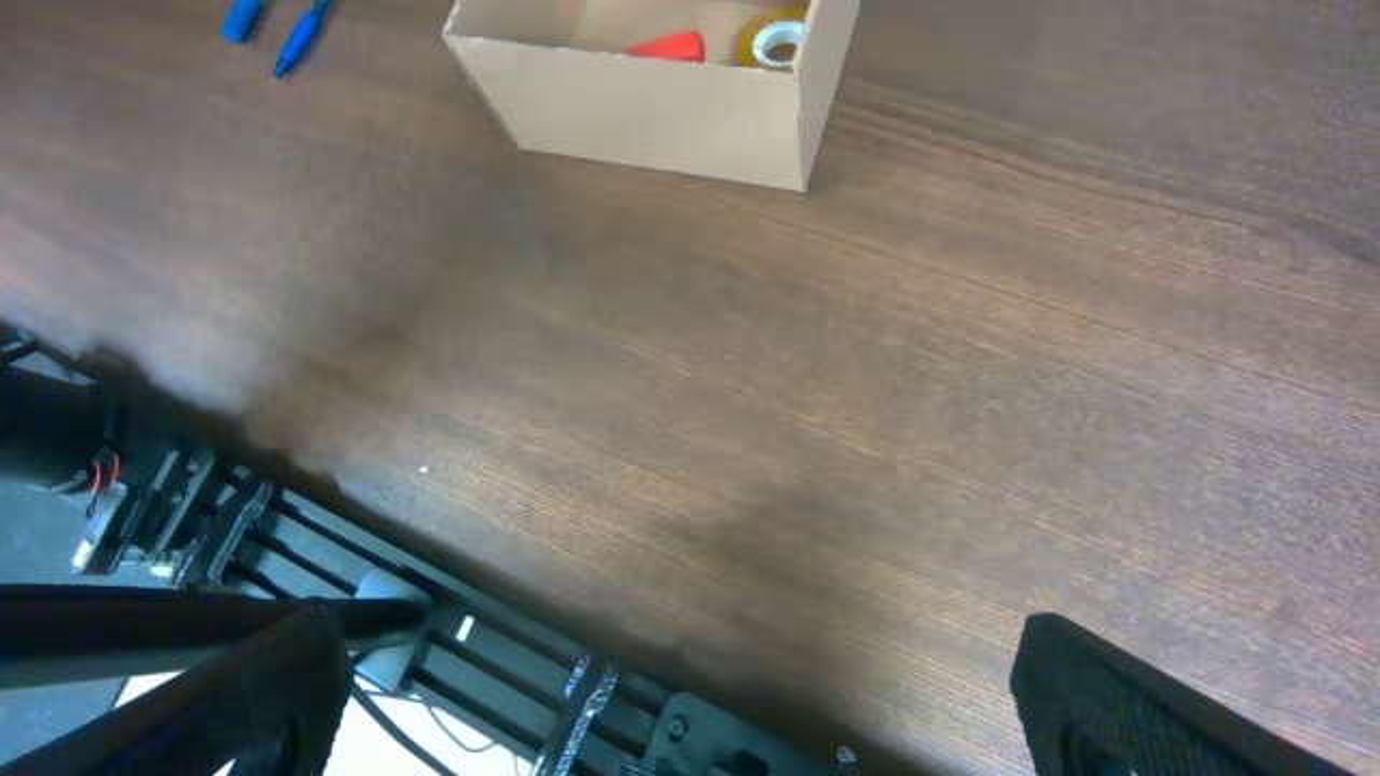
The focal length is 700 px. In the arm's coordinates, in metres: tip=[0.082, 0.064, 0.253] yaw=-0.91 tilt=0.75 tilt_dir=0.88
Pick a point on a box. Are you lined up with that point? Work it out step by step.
Box: pixel (716, 119)
Going straight down, the gripper lands at: (790, 611)
Gap right in the picture ~ -0.024 m
Gap up in the picture ~ 0.241 m
Picture right, in the arm's axes = (cos(yaw), sin(yaw)) = (cos(-0.91), sin(-0.91)) = (0.614, -0.790)
Picture up, in the arm's axes = (-sin(yaw), cos(yaw)) = (0.790, 0.614)
Move = gap right * picture right + gap up * picture up = -0.024 * (0.614, -0.790) + 0.241 * (0.790, 0.614) = (0.176, 0.167) m
Target = tip + move = (0.082, 0.064) + (0.176, 0.167) = (0.258, 0.231) m
Distance to move = sqrt(0.176**2 + 0.167**2) = 0.243 m
Lined up (within 0.02 m)? 0.243 >= 0.02, so no
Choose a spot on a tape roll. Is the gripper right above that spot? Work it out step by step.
Tape roll: pixel (760, 44)
Going straight down, the gripper lands at: (790, 611)
Gap right in the picture ~ -0.004 m
Gap up in the picture ~ 0.327 m
Picture right, in the arm's axes = (cos(yaw), sin(yaw)) = (cos(-0.91), sin(-0.91)) = (0.614, -0.790)
Picture up, in the arm's axes = (-sin(yaw), cos(yaw)) = (0.790, 0.614)
Move = gap right * picture right + gap up * picture up = -0.004 * (0.614, -0.790) + 0.327 * (0.790, 0.614) = (0.256, 0.204) m
Target = tip + move = (0.082, 0.064) + (0.256, 0.204) = (0.338, 0.268) m
Distance to move = sqrt(0.256**2 + 0.204**2) = 0.327 m
Lined up (within 0.02 m)? 0.327 >= 0.02, so no
